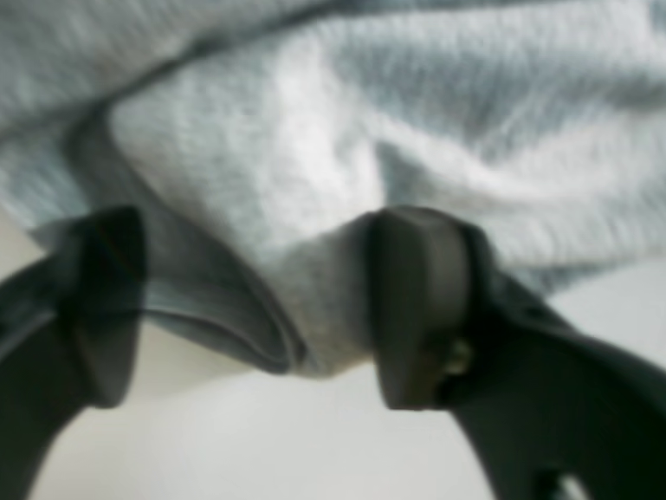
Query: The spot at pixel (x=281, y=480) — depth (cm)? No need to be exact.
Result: The spot at pixel (x=281, y=480) sits about 16 cm away.
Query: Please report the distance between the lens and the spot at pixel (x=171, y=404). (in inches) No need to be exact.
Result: 6 in from the camera.
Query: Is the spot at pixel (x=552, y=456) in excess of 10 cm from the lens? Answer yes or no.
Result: No
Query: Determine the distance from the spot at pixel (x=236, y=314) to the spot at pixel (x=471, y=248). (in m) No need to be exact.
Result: Straight line: 0.06 m.
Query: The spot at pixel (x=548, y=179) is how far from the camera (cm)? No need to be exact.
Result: The camera is 12 cm from the spot at pixel (x=548, y=179).
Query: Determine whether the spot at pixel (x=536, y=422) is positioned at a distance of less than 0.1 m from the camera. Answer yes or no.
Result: Yes
